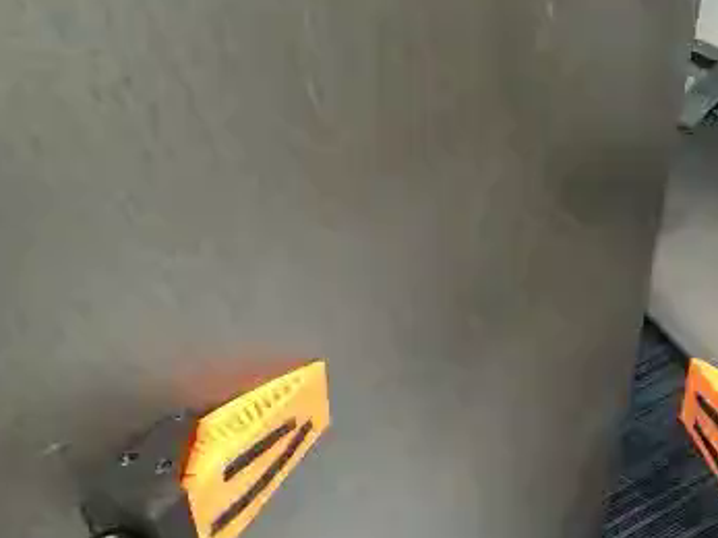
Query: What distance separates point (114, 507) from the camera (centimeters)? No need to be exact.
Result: About 12 centimeters
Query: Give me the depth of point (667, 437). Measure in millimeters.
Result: About 907 millimeters
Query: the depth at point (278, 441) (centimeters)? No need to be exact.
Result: About 17 centimeters
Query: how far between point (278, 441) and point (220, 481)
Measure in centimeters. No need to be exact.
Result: About 3 centimeters
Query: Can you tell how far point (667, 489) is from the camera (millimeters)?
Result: About 842 millimeters
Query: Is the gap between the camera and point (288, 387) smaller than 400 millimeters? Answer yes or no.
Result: Yes
